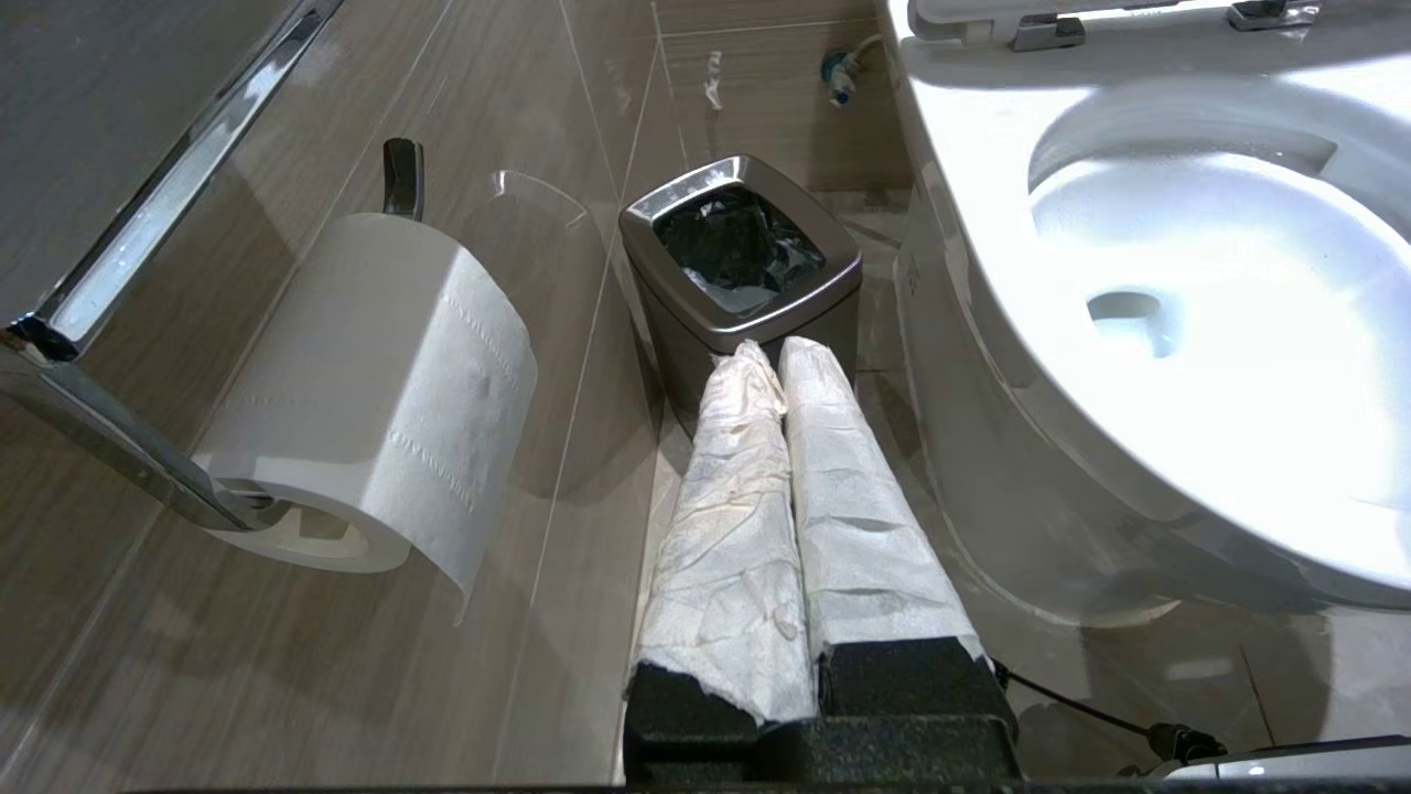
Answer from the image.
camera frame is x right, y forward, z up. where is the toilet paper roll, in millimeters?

(-99, 216, 1)

